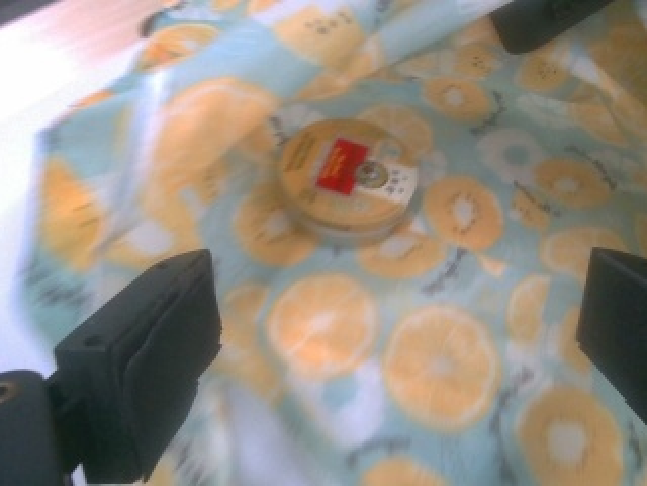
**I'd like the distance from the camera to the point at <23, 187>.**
Approx. 235 mm.

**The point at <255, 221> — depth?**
Approx. 223 mm.

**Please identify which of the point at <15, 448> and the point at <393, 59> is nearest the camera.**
The point at <15, 448>.

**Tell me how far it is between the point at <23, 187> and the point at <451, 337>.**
Approx. 227 mm.

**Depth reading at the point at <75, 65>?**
Approx. 313 mm.

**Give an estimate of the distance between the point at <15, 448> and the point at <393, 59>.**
Approx. 138 mm.

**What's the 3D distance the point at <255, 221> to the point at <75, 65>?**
Approx. 198 mm.

